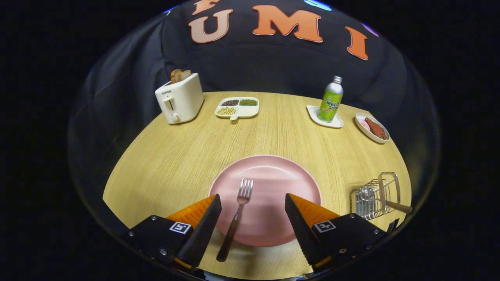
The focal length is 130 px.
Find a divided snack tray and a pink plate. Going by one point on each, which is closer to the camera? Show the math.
Divided snack tray: pixel (245, 111), depth: about 42.9 cm
Pink plate: pixel (280, 176), depth: about 25.2 cm
Compare the depths: 25.2 < 42.9
Closer to the camera: pink plate
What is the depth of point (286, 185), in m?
0.236
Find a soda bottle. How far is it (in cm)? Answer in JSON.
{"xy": [334, 91], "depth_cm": 30.9}
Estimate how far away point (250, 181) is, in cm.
24.6
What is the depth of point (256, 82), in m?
0.645
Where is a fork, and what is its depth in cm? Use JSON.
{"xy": [247, 182], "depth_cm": 24.3}
